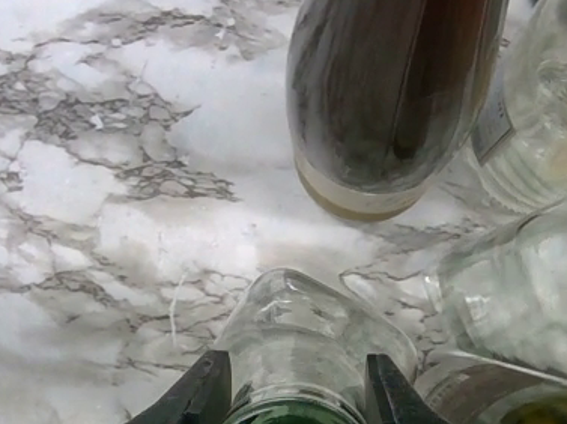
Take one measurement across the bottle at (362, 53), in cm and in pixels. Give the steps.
True span ≈ 6.5 cm
Endpoints: (292, 38), (489, 80)
Span in pixels = sqrt((489 - 292)^2 + (80 - 38)^2) = 201 px
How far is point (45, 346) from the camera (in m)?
0.36
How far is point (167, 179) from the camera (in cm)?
37.0
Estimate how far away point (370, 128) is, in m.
0.21
